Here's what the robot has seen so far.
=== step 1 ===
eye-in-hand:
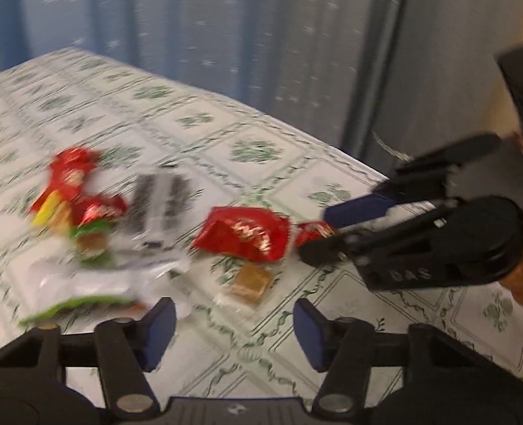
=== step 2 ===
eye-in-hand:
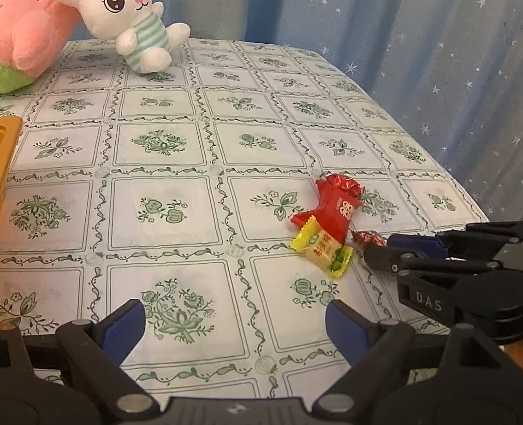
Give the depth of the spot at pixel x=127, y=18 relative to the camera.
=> 36.1cm
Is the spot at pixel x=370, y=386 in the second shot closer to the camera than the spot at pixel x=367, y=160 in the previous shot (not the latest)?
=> yes
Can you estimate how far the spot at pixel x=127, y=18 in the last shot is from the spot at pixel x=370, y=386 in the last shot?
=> 45.3cm
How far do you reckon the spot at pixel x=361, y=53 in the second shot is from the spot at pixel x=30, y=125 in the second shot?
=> 71.8cm
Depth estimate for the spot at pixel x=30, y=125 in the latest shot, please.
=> 30.1cm
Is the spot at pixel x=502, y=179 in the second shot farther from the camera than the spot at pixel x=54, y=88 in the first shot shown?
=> yes
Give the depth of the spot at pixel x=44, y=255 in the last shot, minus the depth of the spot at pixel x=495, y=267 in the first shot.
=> 8.2cm
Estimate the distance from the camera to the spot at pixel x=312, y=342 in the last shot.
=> 20.8cm
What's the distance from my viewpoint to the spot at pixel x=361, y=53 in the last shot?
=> 74.1cm
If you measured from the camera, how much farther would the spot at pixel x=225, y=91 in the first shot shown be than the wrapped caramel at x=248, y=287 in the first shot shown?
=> 68.9cm
